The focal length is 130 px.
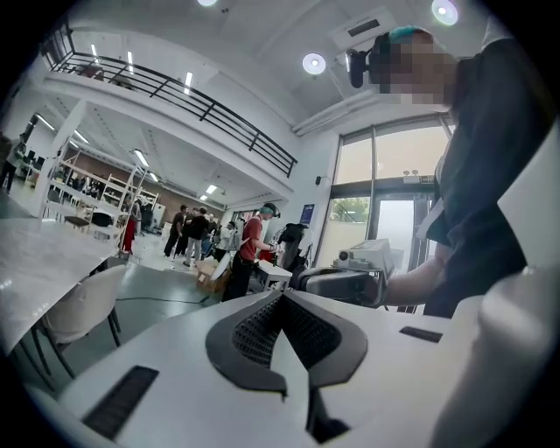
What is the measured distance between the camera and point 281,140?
344.7 centimetres

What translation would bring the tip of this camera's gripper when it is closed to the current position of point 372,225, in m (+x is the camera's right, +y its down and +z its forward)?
(1.598, -0.051, 1.894)

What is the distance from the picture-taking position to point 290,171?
3.688 meters

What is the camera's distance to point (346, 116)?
2.689m

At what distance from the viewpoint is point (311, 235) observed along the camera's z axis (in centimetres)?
232.3

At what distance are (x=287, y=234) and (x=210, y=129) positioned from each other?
254.9 cm

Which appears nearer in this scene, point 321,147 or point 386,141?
point 386,141

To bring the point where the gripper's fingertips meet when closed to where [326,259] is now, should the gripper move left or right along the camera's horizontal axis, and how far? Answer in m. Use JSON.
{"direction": "right", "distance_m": 0.942}

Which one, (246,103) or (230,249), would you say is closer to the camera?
(230,249)

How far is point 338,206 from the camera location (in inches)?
105.99

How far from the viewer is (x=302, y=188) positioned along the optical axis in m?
3.230

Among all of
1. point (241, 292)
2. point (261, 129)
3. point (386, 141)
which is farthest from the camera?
point (261, 129)

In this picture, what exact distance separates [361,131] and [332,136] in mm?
822

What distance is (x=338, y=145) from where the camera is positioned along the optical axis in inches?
121.67

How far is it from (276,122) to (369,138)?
258.6cm

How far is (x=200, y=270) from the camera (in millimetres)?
2022

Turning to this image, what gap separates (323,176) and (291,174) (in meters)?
1.170

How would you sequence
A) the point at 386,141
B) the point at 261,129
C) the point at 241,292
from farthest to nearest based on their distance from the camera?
1. the point at 261,129
2. the point at 386,141
3. the point at 241,292

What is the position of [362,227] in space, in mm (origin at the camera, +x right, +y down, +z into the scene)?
(1524, 34, 2177)

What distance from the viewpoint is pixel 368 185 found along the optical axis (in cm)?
220.6

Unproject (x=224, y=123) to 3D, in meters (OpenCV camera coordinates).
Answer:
(-1.211, -2.254, 2.382)

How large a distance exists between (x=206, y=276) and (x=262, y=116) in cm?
405.0

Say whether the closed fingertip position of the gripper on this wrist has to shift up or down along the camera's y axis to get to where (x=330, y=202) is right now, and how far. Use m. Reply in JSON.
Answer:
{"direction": "up", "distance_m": 0.559}

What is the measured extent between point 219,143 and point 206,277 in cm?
254.0

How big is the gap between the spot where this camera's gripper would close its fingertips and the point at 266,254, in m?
2.678

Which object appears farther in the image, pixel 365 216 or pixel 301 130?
pixel 301 130

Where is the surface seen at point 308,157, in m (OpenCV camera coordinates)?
(0.823, -1.894, 3.430)
